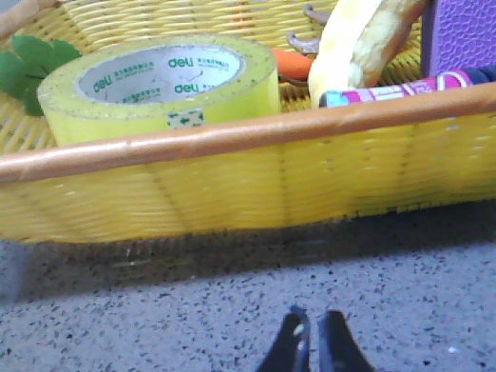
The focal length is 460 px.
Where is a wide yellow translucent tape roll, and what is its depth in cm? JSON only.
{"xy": [153, 85], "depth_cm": 26.8}
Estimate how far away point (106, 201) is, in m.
0.16
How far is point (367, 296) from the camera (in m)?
0.17
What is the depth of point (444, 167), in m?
0.17
